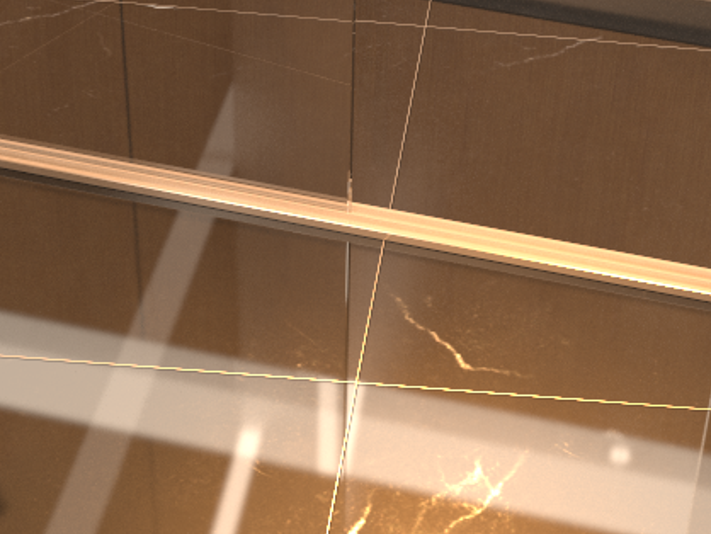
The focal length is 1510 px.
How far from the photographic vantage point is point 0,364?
2.55m

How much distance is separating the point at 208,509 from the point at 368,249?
2.33ft

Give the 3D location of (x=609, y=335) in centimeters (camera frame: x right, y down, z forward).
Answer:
(44, 12, 263)

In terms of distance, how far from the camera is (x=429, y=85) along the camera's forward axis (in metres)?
3.36

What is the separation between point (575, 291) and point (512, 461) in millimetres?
474

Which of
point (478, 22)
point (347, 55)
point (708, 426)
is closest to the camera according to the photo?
point (708, 426)

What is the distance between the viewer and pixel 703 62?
3487mm

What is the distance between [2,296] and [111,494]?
544 millimetres

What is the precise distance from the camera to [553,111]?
3.28m

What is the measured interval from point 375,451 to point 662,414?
48 centimetres

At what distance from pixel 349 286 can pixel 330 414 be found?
1.13 feet

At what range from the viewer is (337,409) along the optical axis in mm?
2468

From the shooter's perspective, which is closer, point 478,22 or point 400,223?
point 400,223

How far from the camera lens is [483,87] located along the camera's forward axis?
336cm

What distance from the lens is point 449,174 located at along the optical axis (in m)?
3.05

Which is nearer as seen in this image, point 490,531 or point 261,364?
point 490,531

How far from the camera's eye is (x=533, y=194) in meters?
3.00

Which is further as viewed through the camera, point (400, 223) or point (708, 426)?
point (400, 223)

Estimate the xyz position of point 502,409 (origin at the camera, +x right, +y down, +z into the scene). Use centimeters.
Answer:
(24, 23, 247)

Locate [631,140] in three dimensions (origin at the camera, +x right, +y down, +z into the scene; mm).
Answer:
(590, -270, 3181)

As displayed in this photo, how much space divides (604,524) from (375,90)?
4.48 ft

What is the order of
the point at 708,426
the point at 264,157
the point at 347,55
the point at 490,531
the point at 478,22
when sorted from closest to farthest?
the point at 490,531
the point at 708,426
the point at 347,55
the point at 264,157
the point at 478,22

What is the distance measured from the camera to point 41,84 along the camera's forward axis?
2.95 meters
